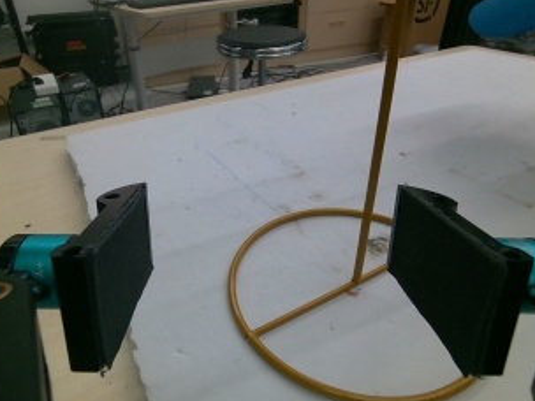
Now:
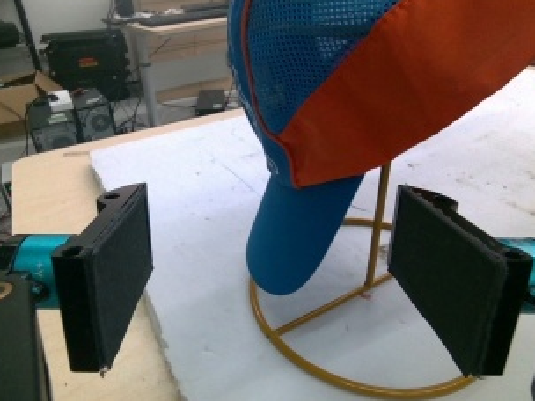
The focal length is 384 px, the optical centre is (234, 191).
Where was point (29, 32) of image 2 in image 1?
[13, 12]
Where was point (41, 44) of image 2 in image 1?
[26, 26]
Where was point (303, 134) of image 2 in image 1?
moved
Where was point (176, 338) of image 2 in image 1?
[147, 338]
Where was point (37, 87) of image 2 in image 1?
[23, 69]
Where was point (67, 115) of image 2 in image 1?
[53, 99]
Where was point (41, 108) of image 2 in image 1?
[25, 91]
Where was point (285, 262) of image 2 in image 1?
moved
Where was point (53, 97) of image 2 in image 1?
[38, 80]
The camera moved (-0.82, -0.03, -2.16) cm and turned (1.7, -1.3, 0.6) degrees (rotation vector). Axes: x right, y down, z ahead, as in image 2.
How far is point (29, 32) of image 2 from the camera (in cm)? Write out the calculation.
Match in image 1: (13, 12)
Lens distortion: small
Without the rotation = (13, 12) rotated by (-1.7, 1.3, -0.6) degrees = (25, 30)
Disparity in x = 25 - 29 = -4 px, too small to triangulate
Depth: about 267.4 cm
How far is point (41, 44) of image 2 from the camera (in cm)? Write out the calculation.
Match in image 1: (26, 26)
Lens distortion: small
Without the rotation = (26, 26) rotated by (-1.7, 1.3, -0.6) degrees = (38, 43)
Disparity in x = 38 - 41 = -3 px, too small to triangulate
Depth: about 279.7 cm
